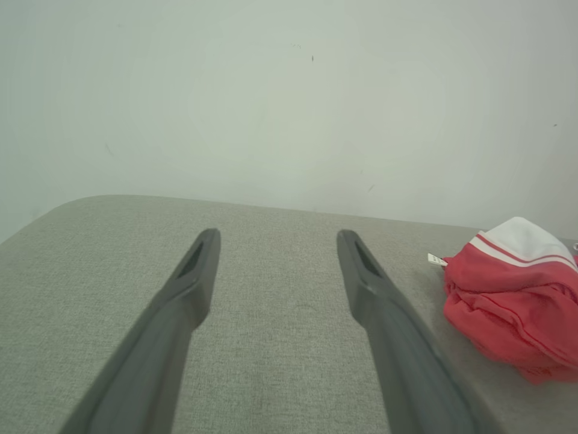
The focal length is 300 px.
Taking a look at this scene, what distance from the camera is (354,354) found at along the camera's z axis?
24.8 cm

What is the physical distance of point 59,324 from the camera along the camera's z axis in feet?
0.751

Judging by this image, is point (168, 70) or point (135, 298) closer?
point (135, 298)

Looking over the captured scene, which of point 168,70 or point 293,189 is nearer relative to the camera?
point 168,70

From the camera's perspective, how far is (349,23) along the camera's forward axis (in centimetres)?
53.1

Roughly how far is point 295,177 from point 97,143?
0.424 meters

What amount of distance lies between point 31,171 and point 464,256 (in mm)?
798

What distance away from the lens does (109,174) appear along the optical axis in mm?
605

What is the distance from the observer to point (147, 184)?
62.3 cm

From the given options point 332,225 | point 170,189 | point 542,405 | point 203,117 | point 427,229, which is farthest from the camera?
point 170,189

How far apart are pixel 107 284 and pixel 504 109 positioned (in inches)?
30.75

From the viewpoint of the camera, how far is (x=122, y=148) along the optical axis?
1.914 ft

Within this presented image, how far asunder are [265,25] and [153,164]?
1.162 ft

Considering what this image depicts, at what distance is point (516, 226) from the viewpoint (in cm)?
28.2

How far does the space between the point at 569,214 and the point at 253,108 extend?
0.831 m

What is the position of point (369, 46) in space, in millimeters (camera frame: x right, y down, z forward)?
(150, -321, 551)

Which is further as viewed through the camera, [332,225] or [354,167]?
[354,167]

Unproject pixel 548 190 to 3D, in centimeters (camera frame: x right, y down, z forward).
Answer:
(62.4, -6.3, 73.0)

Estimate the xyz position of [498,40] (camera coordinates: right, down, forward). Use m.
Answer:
(0.405, -0.341, 0.571)

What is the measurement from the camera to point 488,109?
0.628m

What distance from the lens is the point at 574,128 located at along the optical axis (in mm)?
667

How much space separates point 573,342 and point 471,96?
1.839ft

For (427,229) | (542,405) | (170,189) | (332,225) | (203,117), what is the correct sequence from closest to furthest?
1. (542,405)
2. (332,225)
3. (427,229)
4. (203,117)
5. (170,189)
